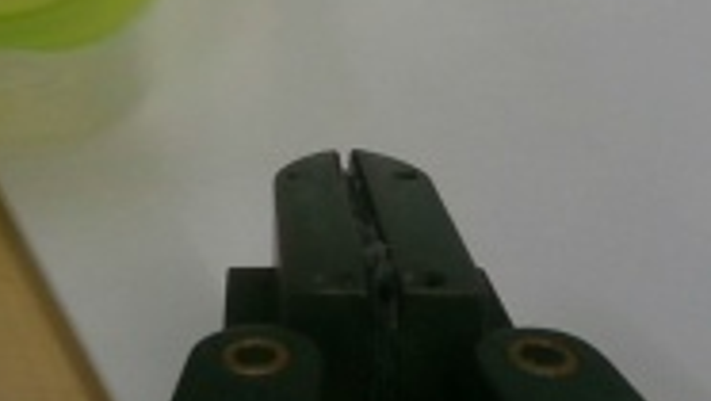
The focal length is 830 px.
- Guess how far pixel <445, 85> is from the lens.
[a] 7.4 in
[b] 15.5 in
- a
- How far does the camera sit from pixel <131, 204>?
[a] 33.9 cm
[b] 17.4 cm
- b
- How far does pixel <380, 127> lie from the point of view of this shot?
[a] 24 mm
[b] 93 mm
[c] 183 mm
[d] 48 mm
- c
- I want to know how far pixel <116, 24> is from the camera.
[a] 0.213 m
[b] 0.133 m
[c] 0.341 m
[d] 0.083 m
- b
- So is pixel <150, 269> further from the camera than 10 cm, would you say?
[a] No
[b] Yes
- b
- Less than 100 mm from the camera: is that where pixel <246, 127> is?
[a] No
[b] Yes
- a
